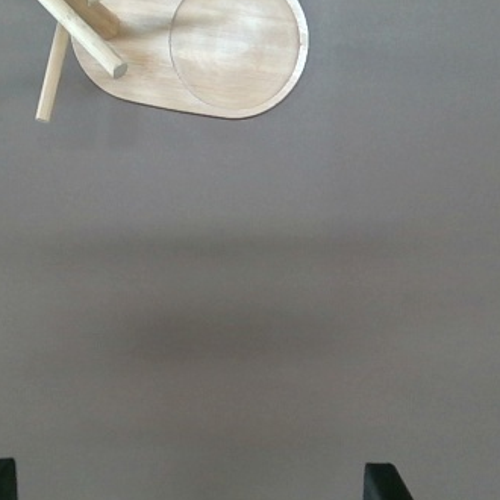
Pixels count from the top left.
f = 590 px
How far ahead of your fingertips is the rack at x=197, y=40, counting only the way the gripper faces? Roughly 39.0 centimetres.
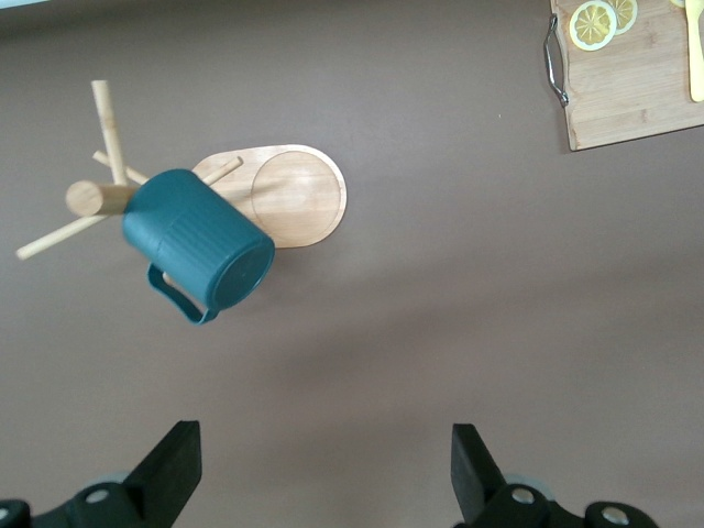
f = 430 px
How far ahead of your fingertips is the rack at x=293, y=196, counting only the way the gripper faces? Roughly 41.6 centimetres.
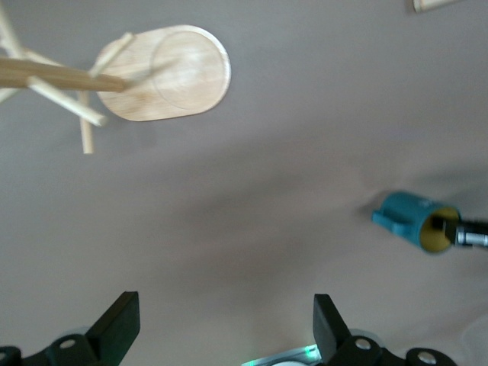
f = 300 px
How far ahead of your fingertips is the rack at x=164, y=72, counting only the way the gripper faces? Roughly 32.7 centimetres.
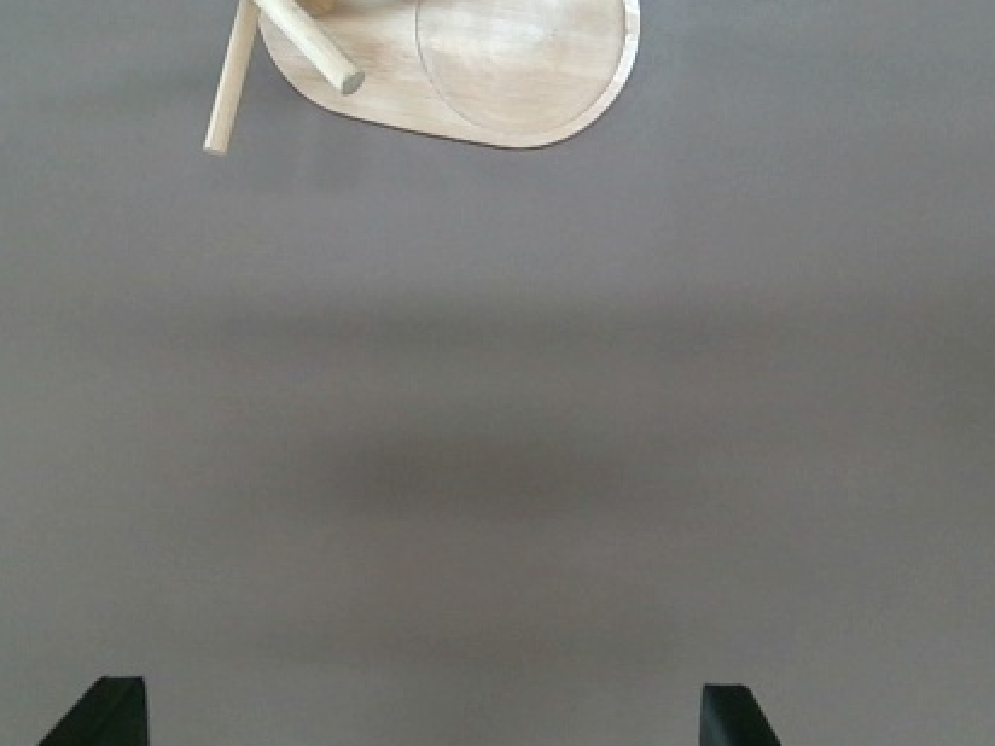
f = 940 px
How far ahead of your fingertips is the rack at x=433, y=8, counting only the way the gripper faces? Roughly 38.2 centimetres.
